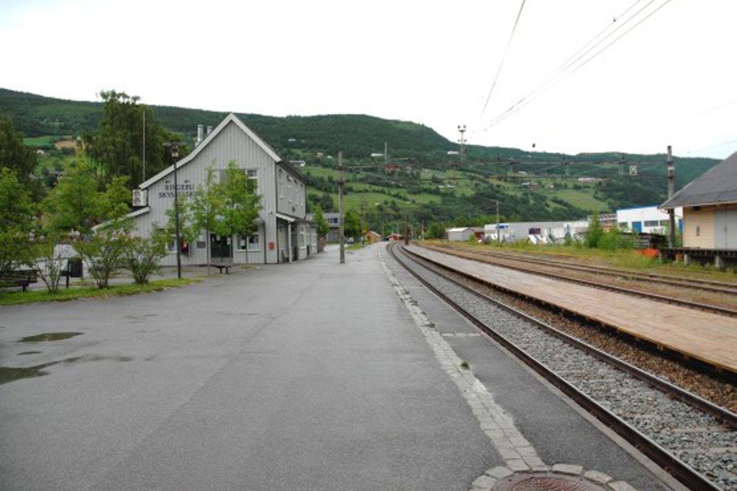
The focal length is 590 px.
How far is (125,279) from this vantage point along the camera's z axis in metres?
24.6

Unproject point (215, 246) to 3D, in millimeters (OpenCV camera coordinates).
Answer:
(-9855, 71, 37781)

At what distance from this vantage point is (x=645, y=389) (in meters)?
6.61

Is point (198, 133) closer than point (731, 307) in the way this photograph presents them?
No

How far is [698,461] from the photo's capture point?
14.5 ft

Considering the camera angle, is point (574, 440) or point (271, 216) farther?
point (271, 216)

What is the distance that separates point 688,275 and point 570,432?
63.0 ft

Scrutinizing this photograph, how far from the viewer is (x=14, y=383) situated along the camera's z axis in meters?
7.27

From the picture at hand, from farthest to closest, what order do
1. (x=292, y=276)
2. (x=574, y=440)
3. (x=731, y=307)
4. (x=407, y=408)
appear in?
(x=292, y=276), (x=731, y=307), (x=407, y=408), (x=574, y=440)

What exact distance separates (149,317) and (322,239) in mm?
58684

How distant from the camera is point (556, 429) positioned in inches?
205

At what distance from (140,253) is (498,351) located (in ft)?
51.8

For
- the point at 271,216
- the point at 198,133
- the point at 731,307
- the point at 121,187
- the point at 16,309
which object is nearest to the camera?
the point at 731,307

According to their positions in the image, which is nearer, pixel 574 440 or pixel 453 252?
pixel 574 440

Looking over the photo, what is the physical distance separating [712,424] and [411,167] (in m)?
27.3

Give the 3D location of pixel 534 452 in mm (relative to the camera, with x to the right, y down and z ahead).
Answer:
(1314, 1640, 4637)

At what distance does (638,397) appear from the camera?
627cm

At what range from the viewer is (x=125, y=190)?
67.3 feet

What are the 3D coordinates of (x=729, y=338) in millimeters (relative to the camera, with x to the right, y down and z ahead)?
(5223, 1343, 8484)

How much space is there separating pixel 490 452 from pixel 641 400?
244cm

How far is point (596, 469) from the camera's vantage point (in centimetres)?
429

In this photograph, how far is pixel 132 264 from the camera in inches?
814

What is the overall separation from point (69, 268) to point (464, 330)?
1707cm
